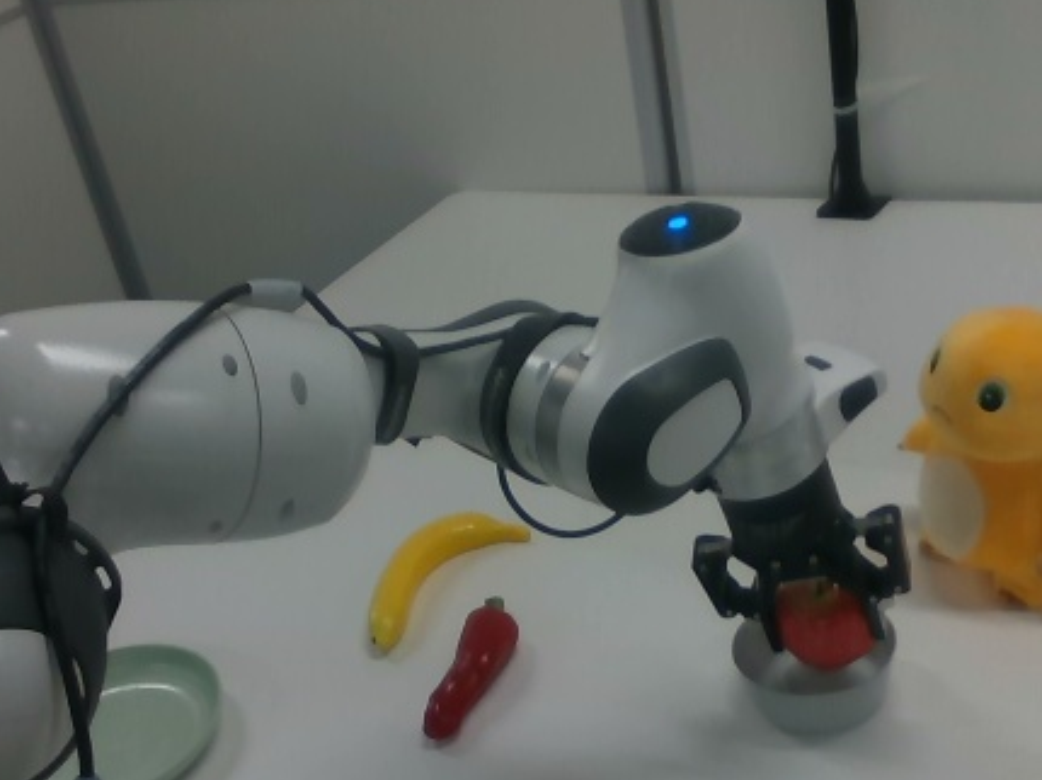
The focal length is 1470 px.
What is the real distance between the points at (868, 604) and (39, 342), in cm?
59.5
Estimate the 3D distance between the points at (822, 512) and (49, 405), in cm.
50.7
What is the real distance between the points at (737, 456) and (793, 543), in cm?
8.6
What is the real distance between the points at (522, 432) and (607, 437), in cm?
6.4
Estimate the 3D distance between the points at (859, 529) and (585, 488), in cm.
23.5
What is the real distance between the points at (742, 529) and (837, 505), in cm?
6.3
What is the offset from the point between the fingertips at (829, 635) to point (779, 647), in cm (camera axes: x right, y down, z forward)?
-3.6, 0.9, 0.1
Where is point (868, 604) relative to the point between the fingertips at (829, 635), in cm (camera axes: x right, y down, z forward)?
1.7, -2.5, -4.5
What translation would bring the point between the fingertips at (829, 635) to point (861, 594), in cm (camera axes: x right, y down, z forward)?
1.1, -3.2, -5.1
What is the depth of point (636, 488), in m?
0.80
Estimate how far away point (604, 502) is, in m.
0.81
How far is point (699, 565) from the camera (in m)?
0.99
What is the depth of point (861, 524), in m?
0.96
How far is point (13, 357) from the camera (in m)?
0.59
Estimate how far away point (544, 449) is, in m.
0.82
